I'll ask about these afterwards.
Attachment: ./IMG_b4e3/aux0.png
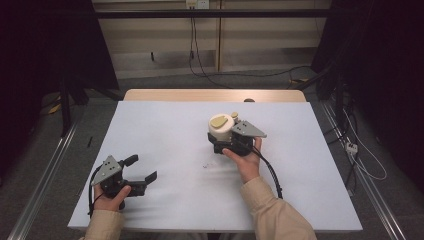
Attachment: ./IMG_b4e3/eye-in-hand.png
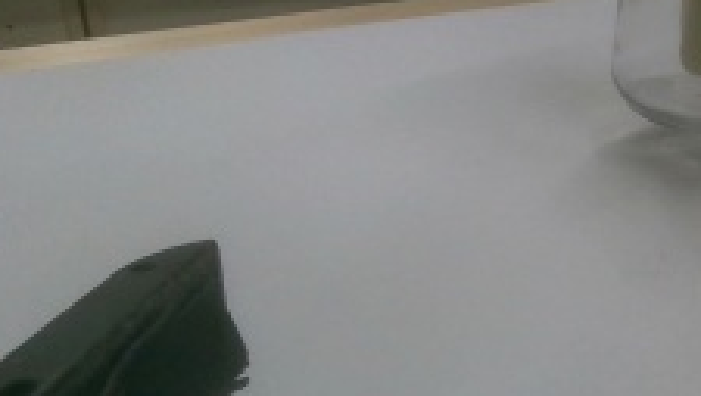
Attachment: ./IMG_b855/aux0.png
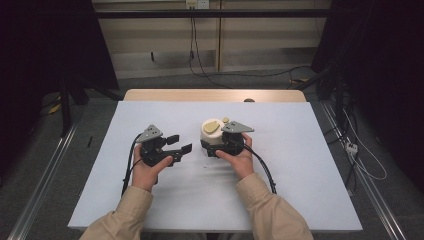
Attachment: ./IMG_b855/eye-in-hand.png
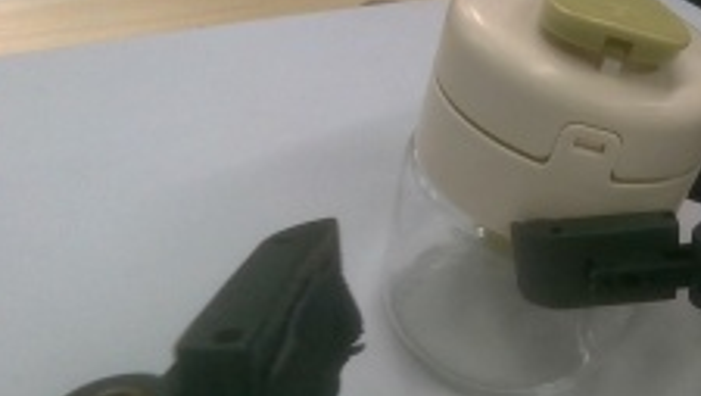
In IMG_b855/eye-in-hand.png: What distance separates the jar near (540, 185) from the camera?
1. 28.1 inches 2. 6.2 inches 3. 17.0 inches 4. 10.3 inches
2

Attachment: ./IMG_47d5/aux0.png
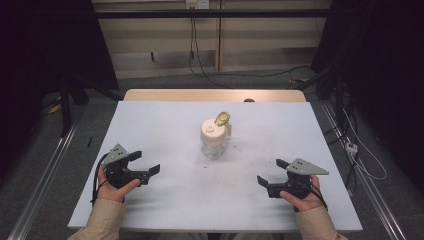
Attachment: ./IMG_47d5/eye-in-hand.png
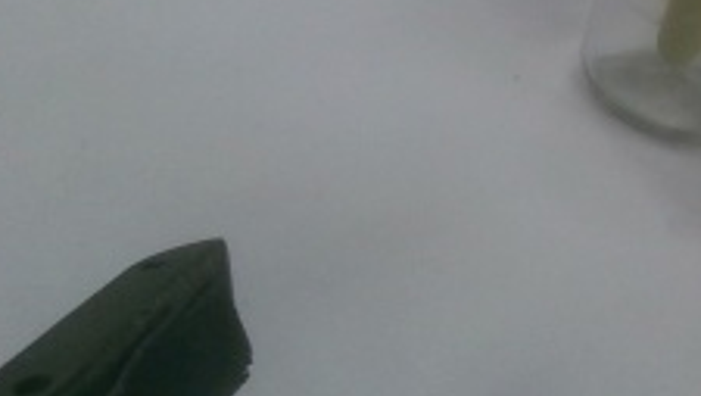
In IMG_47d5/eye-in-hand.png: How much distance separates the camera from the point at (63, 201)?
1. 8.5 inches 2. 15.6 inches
1

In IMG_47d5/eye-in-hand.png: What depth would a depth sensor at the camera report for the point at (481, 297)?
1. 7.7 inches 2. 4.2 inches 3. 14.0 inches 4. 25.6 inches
1

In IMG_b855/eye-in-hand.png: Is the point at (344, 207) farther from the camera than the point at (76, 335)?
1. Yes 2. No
1

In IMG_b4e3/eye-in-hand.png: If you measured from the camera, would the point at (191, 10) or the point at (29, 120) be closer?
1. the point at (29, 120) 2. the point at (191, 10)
1

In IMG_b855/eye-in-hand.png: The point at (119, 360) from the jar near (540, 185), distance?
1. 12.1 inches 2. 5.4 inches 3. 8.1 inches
2

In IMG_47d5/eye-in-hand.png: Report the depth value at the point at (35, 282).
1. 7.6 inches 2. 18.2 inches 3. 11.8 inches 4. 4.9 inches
1

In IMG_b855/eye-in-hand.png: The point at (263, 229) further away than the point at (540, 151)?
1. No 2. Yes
2

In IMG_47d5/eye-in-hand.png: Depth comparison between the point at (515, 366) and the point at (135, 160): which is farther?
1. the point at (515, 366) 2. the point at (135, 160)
2

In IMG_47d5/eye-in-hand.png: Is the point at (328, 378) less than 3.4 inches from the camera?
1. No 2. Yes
1

